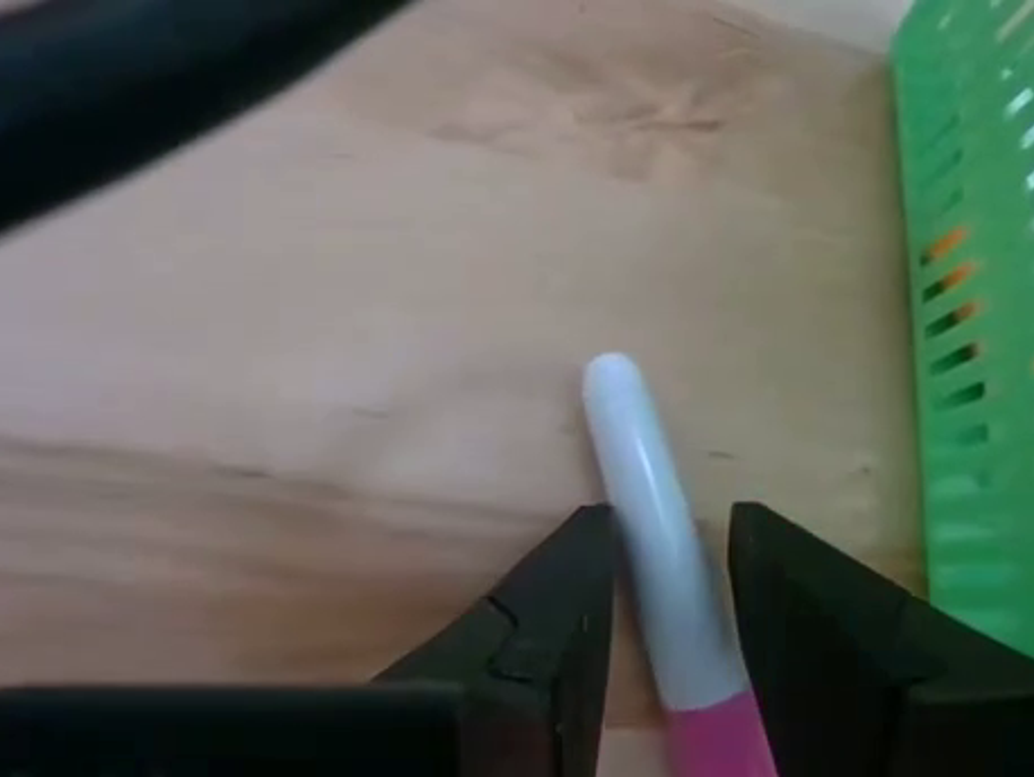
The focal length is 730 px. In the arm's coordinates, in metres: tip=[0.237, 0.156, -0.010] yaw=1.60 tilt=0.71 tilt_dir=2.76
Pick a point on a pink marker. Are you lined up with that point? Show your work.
Pink marker: pixel (723, 764)
Spot straight below the gripper: (677, 541)
Error right in the image ≈ 0.006 m
Error up in the image ≈ -0.031 m
Image right, in the arm's axes = (cos(yaw), sin(yaw)) = (cos(1.60), sin(1.60)) = (-0.029, 1.000)
Image up, in the arm's axes = (-sin(yaw), cos(yaw)) = (-1.000, -0.029)
Move = error right · image right + error up · image up = 0.006 · (-0.029, 1.000) + (-0.031) · (-1.000, -0.029) = (0.031, 0.007) m
New position = tip + move = (0.237, 0.156) + (0.031, 0.007) = (0.268, 0.163) m
Distance to move = √(0.031² + 0.007²) = 0.032 m
Lined up (within 0.02 m)? 0.032 ≥ 0.02, so no
